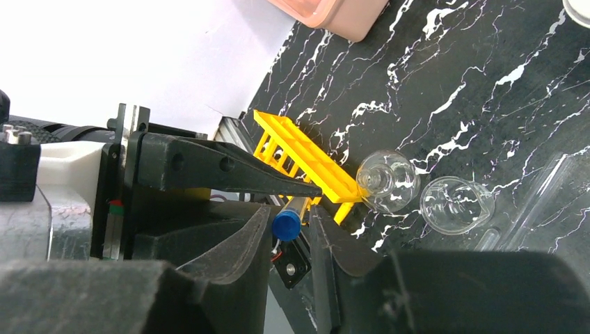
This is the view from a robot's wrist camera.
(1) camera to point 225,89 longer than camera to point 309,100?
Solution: Yes.
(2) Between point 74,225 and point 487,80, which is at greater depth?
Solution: Point 487,80.
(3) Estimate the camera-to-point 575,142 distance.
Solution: Approximately 0.283 metres.
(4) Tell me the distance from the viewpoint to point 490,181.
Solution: Approximately 0.330 metres.
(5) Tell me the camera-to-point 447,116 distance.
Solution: Approximately 0.369 metres.
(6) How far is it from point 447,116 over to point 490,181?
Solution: Approximately 0.092 metres.
